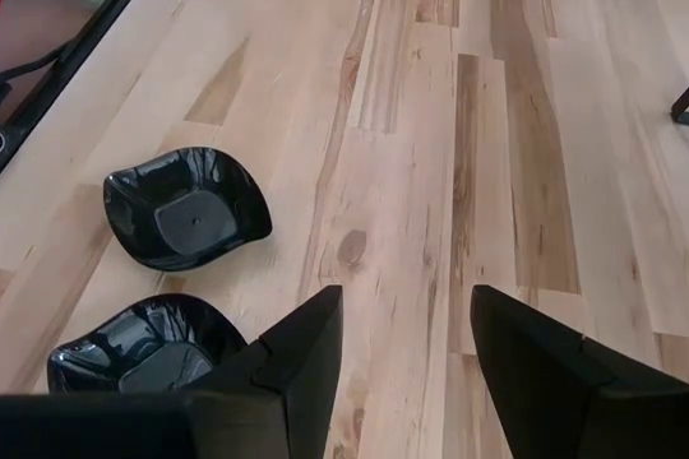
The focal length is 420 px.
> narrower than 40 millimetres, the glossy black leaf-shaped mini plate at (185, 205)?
no
